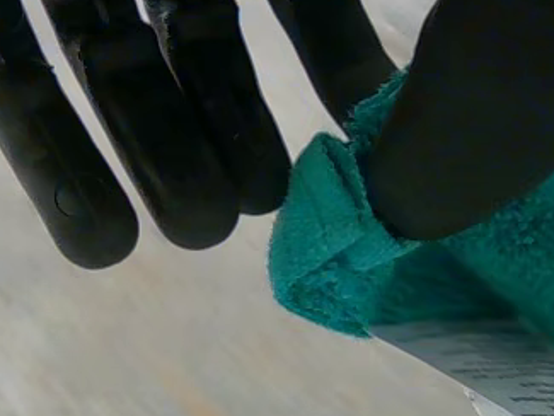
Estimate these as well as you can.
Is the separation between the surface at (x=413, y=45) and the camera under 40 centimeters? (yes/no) No
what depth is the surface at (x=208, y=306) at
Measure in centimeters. Roughly 55 centimeters
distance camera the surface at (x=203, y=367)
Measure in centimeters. Roughly 52 centimeters
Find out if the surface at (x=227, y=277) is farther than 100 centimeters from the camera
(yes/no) No
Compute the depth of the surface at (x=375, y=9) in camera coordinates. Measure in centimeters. Roughly 64 centimeters
